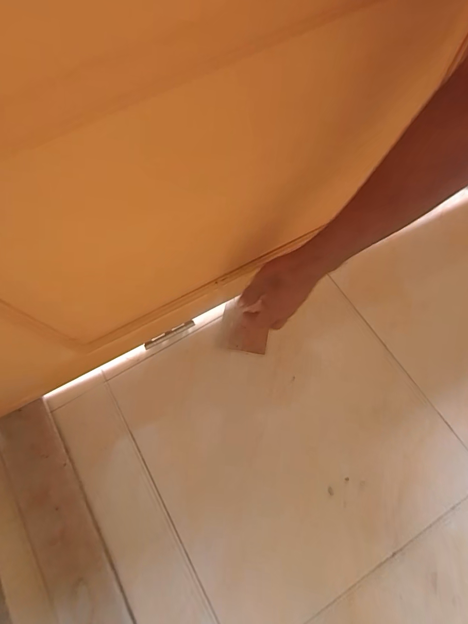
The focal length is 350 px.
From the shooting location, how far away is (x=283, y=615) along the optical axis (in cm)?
52.7

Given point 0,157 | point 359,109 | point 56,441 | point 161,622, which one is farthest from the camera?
point 56,441

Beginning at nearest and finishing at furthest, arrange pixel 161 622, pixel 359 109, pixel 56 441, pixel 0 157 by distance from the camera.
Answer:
pixel 0 157 < pixel 359 109 < pixel 161 622 < pixel 56 441

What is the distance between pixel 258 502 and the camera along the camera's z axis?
0.595 metres

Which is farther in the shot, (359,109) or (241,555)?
(241,555)

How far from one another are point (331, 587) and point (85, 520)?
0.408 meters

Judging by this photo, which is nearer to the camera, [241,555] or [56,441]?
[241,555]

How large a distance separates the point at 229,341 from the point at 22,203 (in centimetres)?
45.4

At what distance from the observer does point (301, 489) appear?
59.9 centimetres

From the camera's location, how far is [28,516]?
1.870 feet

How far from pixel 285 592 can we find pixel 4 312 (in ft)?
1.874

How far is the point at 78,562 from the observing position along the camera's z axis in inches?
21.76

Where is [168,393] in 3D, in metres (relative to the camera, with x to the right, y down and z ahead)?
(-0.126, 0.156, 0.663)

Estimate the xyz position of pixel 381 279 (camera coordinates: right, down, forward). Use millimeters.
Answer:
(307, -67, 722)

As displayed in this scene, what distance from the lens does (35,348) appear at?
48.6 centimetres

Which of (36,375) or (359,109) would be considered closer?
(359,109)

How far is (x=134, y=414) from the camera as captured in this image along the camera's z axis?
64.9 centimetres

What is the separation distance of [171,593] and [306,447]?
0.310m

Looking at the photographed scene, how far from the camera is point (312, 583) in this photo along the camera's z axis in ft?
1.778

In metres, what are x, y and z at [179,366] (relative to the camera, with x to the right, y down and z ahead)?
(-0.107, 0.107, 0.678)

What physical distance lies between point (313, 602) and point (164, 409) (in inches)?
15.17

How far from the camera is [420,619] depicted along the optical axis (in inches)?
20.81

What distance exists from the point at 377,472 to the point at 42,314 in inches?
23.09
